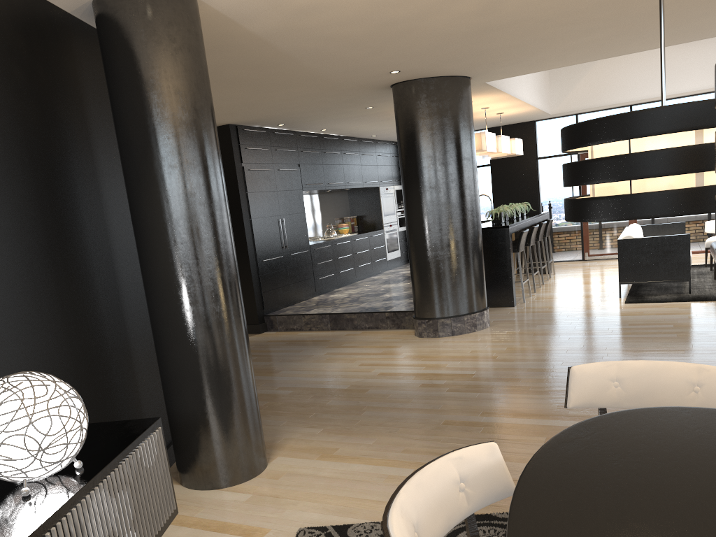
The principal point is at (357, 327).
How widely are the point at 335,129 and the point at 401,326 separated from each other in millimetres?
3837

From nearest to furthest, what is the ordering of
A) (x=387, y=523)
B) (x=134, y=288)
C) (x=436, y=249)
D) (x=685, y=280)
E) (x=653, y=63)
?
(x=387, y=523)
(x=134, y=288)
(x=436, y=249)
(x=685, y=280)
(x=653, y=63)

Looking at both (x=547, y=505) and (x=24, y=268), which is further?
(x=24, y=268)

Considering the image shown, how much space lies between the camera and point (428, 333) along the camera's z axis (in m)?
6.89

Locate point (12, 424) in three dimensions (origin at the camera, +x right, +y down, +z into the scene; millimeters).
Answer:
(-1032, 291, 1846)

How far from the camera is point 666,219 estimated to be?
1283cm

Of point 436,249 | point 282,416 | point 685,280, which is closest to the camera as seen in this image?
point 282,416

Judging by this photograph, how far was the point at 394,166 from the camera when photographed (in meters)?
12.5

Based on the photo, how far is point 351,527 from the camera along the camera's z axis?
2.99 meters

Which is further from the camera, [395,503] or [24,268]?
[24,268]

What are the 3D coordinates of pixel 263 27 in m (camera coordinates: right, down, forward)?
(-0.62, -1.96, 4.03)

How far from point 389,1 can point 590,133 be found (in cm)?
271

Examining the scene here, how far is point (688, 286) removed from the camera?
26.4 ft

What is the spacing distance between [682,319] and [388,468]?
432 cm

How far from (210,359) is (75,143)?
4.44ft

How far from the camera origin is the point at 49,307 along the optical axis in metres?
2.89

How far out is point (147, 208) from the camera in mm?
3335

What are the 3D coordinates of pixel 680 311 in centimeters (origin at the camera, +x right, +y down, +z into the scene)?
(354, -18, 677)

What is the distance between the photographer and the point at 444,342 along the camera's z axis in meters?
6.59

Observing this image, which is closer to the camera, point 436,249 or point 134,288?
point 134,288

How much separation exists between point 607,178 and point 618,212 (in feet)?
0.29

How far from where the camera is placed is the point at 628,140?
62.1 inches

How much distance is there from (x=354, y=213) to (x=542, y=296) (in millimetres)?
4820
